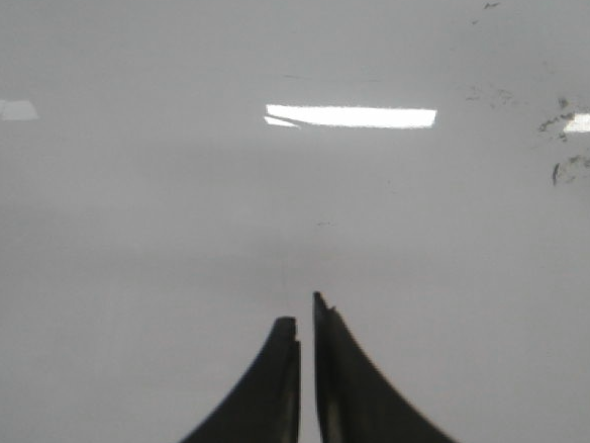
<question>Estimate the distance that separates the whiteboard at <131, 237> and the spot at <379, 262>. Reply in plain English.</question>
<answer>From the whiteboard at <131, 237> to the spot at <379, 262> it is 6.8 inches.</answer>
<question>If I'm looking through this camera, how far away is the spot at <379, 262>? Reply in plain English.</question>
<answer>The picture puts the spot at <379, 262> at a depth of 13.5 inches.</answer>
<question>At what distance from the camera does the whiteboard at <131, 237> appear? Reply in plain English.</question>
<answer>The depth of the whiteboard at <131, 237> is 13.8 inches.</answer>
